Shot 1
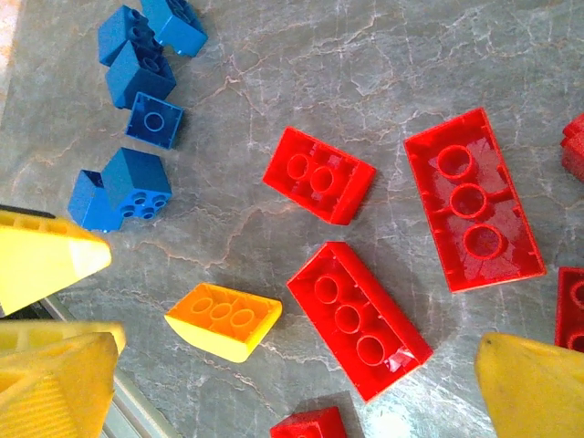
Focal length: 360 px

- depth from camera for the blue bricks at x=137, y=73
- roughly 252 mm
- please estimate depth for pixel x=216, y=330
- roughly 189 mm
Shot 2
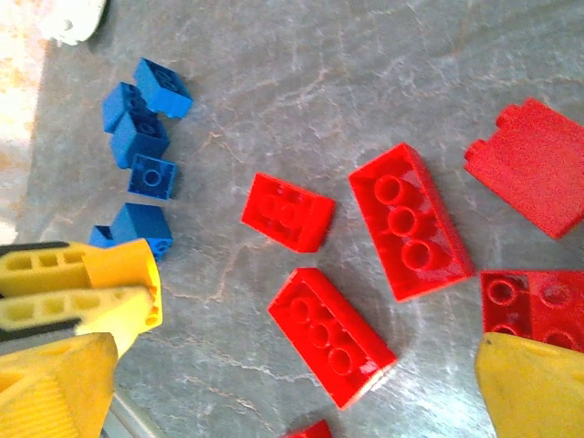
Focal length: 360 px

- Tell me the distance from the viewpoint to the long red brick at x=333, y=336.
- roughly 174 mm
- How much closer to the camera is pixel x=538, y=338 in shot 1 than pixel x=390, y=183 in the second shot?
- 30 mm
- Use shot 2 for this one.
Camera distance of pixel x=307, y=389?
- roughly 204 mm
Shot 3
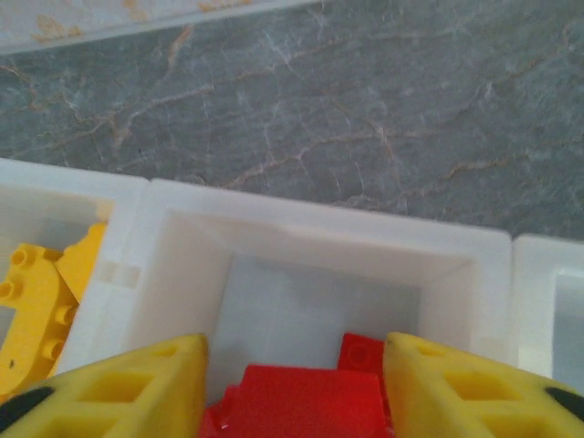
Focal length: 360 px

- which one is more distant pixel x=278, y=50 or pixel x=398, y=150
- pixel x=278, y=50
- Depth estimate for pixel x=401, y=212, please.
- roughly 193 mm
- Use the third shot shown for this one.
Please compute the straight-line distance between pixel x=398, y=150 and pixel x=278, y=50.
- roughly 106 mm
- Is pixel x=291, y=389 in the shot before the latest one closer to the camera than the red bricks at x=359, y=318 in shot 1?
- no
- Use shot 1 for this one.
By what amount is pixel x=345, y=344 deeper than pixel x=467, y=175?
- roughly 25 mm
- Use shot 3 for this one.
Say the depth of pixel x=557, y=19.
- roughly 215 mm
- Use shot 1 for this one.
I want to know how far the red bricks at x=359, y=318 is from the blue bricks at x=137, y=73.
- roughly 224 mm
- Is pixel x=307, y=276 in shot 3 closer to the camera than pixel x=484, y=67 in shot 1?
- no
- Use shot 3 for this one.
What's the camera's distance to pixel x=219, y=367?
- roughly 179 mm
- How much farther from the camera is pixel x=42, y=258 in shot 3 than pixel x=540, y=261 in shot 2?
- 35 mm
